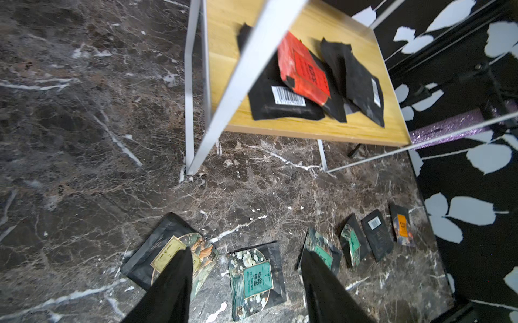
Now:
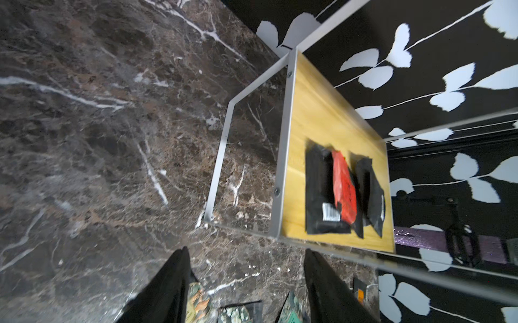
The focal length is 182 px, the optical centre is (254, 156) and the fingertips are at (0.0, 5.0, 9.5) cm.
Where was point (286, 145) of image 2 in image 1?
[203, 30]
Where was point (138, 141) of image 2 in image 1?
[94, 113]
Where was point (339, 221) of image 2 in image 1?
[305, 106]
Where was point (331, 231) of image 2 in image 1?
[294, 116]
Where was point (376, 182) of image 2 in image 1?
[358, 66]
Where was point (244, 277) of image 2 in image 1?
[249, 221]
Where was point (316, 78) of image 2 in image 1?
out of view
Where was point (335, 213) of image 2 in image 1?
[294, 97]
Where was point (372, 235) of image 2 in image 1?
[369, 125]
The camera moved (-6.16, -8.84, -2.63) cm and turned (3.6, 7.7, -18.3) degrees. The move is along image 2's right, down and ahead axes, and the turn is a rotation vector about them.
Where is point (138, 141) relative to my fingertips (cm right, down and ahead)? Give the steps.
Match in image 1: (94, 113)
Lens distortion: small
With the camera's turn undone = (94, 113) rotated by (-3.6, -7.7, 18.3) degrees = (73, 63)
Parallax in y = 63 − 141 = -78 px
Pixels from centre = 63 − 156 = -93 px
Depth = (focal length × move down − pixels from centre × move ahead) ÷ parallax = (182 × (-8.84) − (-93) × (-2.63)) ÷ (-78) = (-1608.88 − 244.59) ÷ (-78) = -1853.47 ÷ (-78) = 23.8 cm
Right of the camera ≈ -15.1 cm
Down from the camera ≈ -1.8 cm
Offset = (right, down, depth) − fingertips = (-15.1, -1.8, 23.8) − (0.0, 5.0, 9.5) = (-15.1, -6.8, 14.3) cm
Would the fingertips close on that exact spot? no
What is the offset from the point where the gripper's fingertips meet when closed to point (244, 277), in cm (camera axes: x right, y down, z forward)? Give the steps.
Match in image 1: (249, 221)
Lens distortion: small, but non-square pixels can throw off triangulation
Estimated depth ≈ 30.5 cm
Right of the camera ≈ -1.7 cm
Down from the camera ≈ 19.0 cm
Offset = (right, down, depth) − fingertips = (-1.7, 19.0, 30.5) − (0.0, 5.0, 9.5) = (-1.7, 14.0, 21.0) cm
Would the fingertips close on that exact spot? no
